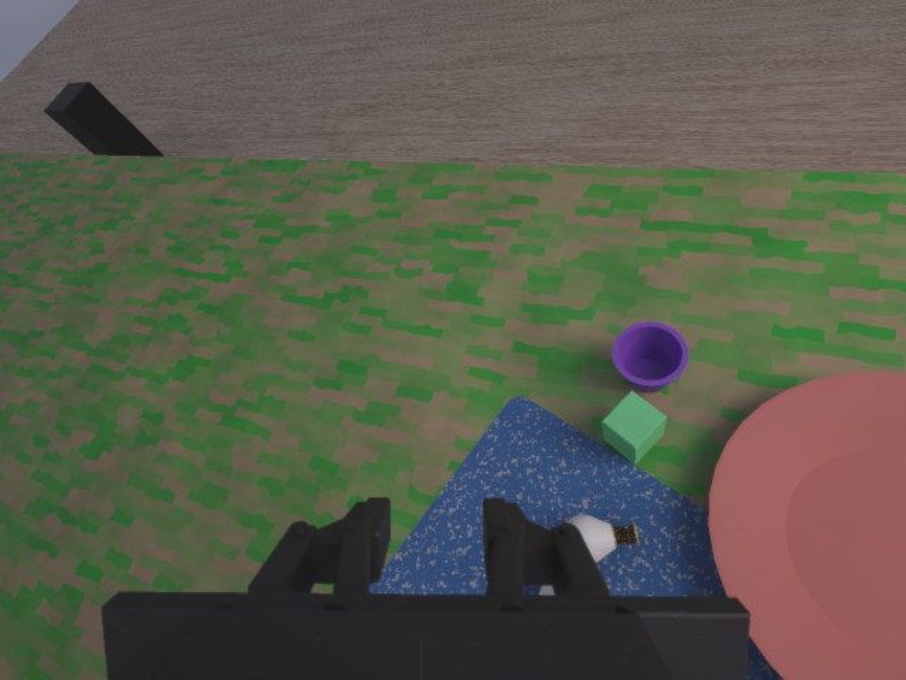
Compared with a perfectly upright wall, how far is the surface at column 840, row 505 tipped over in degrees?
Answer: 90
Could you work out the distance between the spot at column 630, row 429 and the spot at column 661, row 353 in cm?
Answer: 7.4
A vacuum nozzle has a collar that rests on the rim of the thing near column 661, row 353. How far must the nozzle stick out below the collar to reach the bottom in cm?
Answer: 3.3
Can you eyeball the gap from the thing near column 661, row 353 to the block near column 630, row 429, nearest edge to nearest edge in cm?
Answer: 0.7
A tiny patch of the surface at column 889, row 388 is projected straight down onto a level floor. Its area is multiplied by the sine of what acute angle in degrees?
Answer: 63
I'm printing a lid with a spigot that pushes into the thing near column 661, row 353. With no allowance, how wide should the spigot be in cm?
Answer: 4.0
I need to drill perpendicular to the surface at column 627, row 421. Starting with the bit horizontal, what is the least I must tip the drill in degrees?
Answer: 90
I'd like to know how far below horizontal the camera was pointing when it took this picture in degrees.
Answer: 57
